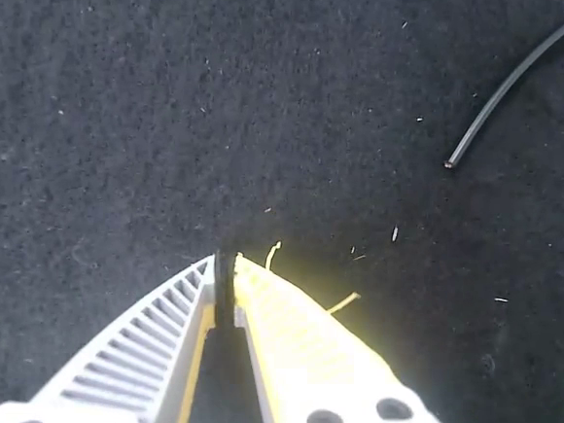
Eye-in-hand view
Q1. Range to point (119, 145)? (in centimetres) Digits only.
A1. 13.2

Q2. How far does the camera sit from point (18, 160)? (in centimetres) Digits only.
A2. 12.9

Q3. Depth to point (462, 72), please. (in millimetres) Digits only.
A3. 140

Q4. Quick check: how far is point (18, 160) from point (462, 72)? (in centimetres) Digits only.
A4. 13.8

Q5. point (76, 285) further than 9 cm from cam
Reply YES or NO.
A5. YES

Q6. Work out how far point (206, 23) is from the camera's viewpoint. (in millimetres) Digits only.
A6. 135

